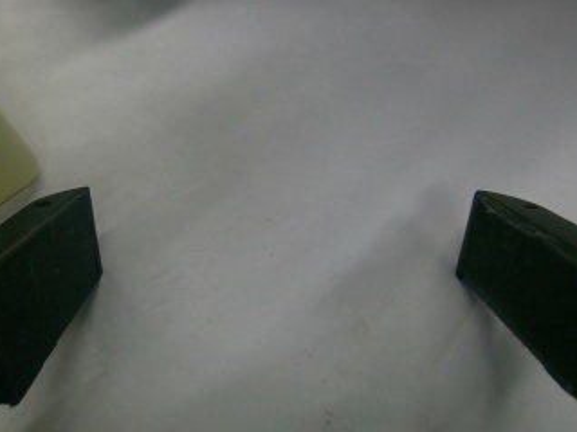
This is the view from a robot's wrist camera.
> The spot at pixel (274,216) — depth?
Approx. 10.4 cm.
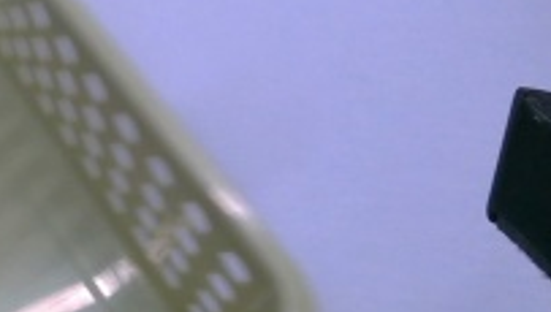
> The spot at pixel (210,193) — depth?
Approx. 13.6 cm.
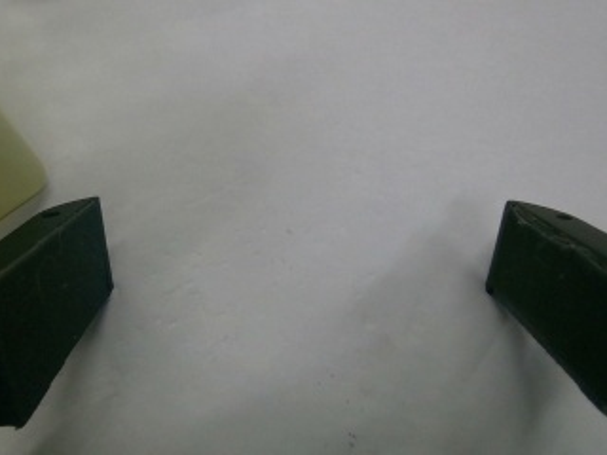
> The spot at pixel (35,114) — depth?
Approx. 11.1 cm.
